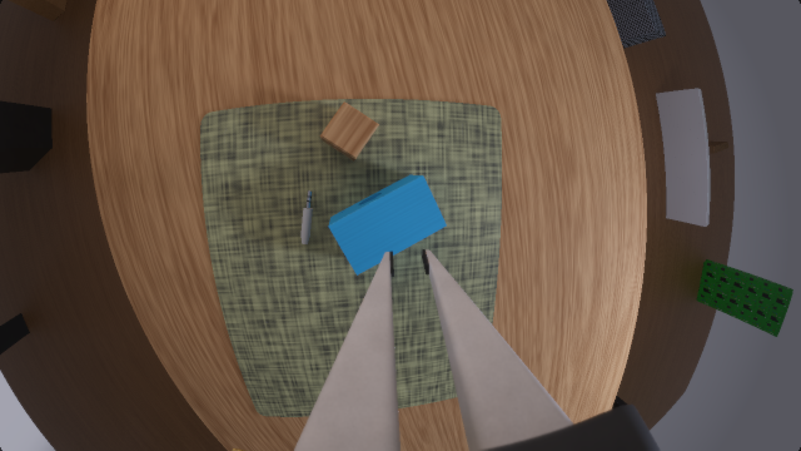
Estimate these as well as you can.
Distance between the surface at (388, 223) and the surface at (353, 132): 6.8 cm
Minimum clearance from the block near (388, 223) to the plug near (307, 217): 1.5 cm
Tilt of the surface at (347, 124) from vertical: 90°
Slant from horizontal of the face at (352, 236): 0°
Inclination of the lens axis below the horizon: 74°
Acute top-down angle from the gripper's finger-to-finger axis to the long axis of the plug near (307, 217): 79°
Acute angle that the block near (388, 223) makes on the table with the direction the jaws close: 25°
